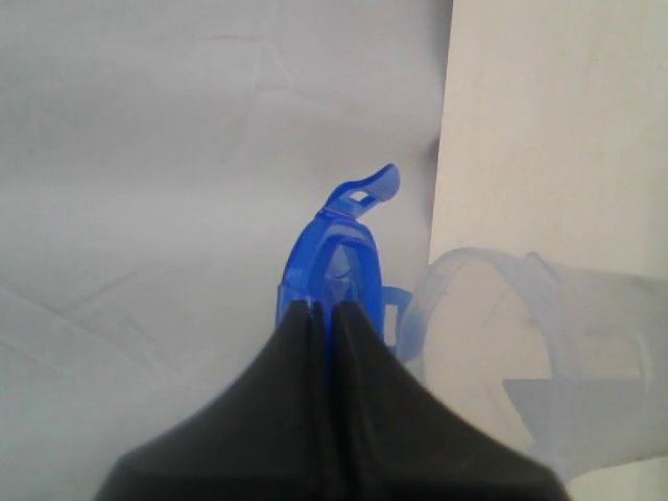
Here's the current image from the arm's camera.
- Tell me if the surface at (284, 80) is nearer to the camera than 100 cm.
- yes
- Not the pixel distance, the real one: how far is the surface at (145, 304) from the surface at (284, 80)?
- Estimated: 210 mm.
